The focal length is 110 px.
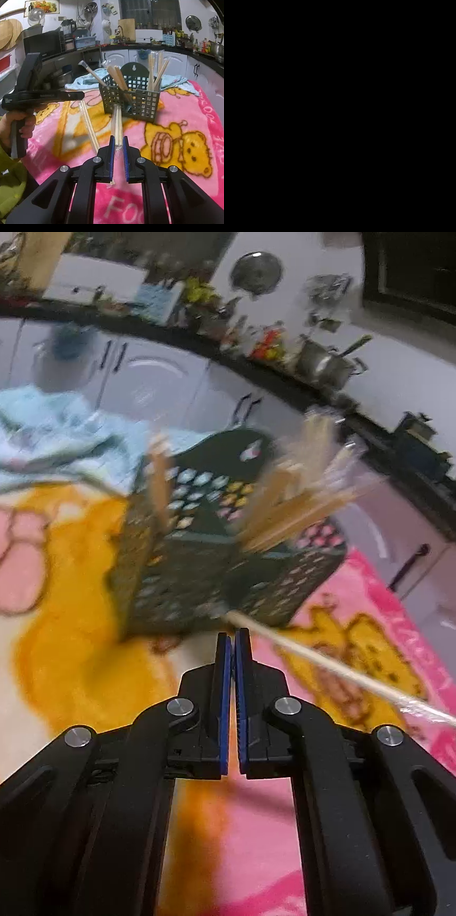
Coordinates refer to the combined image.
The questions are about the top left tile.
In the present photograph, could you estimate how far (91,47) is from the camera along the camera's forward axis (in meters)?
1.234

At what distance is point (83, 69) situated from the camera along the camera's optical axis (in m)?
1.450

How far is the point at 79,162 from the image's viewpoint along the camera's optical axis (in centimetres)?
22.7

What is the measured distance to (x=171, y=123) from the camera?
290 millimetres

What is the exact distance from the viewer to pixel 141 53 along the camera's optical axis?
1.186m

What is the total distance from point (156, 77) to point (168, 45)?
166.9cm

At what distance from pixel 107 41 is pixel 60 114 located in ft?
6.052

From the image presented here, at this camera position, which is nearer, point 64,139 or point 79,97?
point 79,97

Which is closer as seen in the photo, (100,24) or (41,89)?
(41,89)

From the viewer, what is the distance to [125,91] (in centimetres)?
28.1

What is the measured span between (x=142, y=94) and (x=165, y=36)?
1.821 meters

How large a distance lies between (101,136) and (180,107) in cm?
30.5

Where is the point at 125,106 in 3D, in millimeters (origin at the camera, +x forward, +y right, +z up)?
(319, 40, 18)

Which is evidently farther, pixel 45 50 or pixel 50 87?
pixel 50 87

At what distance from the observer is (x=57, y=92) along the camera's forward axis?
165mm

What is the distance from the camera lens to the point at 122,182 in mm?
179

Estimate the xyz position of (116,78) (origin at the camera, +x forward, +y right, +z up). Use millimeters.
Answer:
(246, 10, 80)
